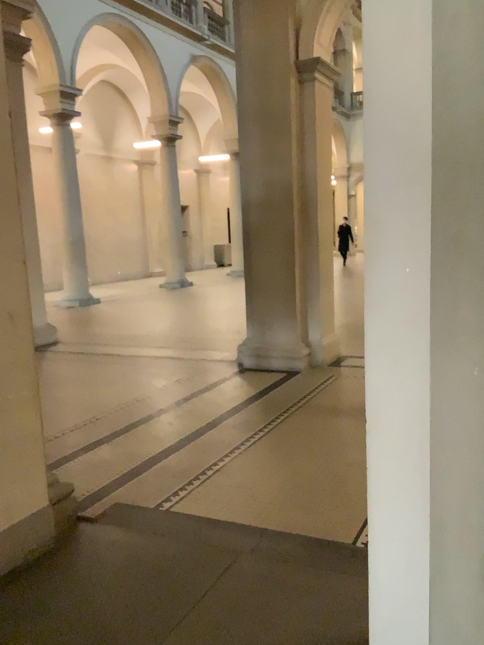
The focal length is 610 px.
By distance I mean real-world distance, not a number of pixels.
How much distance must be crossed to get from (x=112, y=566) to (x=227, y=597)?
0.60 metres

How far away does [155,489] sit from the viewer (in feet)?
11.7

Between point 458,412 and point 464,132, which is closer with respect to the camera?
point 464,132

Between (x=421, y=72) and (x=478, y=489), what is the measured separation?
0.95 m

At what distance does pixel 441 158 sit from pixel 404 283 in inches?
12.4

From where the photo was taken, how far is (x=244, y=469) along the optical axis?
12.4ft

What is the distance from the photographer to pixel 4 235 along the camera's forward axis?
272 cm

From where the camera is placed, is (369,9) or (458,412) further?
(369,9)

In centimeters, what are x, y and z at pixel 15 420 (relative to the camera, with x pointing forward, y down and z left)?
(278, 45, 103)

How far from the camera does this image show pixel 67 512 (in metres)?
3.15

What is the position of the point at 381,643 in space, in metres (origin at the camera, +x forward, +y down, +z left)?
(1.73, 0.92, -0.40)

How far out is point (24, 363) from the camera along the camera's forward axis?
2.80 metres

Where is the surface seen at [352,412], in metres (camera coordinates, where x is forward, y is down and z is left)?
(4.81, 0.71, -0.88)

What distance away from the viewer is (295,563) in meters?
2.72

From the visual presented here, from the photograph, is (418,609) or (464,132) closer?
(464,132)

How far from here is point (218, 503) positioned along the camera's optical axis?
3.33 meters

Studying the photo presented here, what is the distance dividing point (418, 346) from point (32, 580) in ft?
6.79

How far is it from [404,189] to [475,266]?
30 centimetres

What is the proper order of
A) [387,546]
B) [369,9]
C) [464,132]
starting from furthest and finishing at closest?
[387,546], [369,9], [464,132]

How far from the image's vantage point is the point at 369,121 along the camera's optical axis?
153cm

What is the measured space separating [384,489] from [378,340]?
406 millimetres

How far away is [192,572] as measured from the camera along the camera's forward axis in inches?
106

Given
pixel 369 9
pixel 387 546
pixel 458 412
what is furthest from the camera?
pixel 387 546
